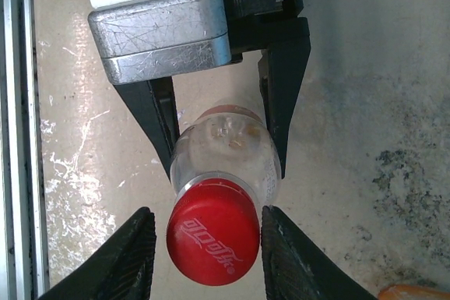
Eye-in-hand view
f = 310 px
[request] How far from the tips of my gripper is the red cap at pixel (212, 239) (centimetres)? A rough figure will do.
[reply] approx. 1 cm
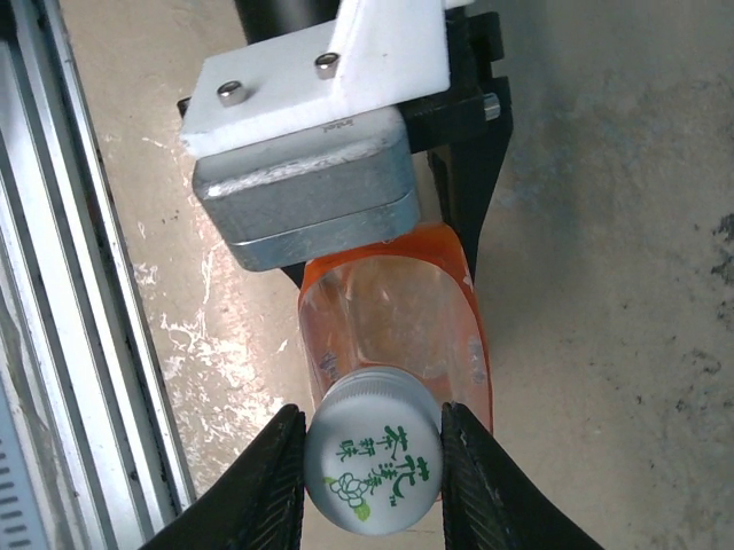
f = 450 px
[request] How far from the tips of my gripper is the orange-labelled bottle at pixel (396, 304) (centimetres)? A rough figure will do.
[reply] approx. 6 cm
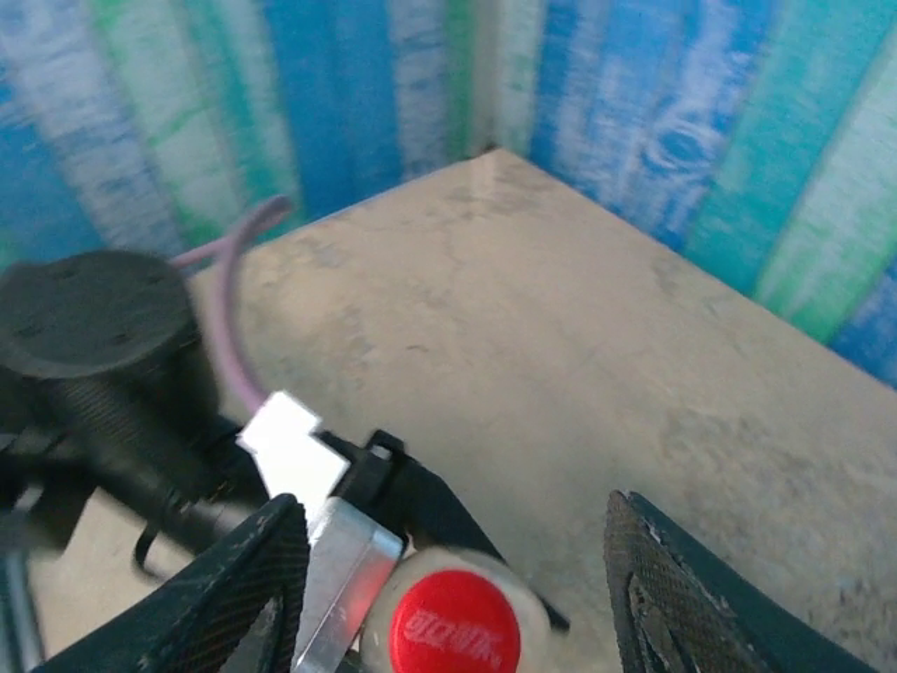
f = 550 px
[request] How far from the tips of my gripper is the red cap at pixel (456, 634) (centimetres)? A rough figure will do.
[reply] approx. 4 cm
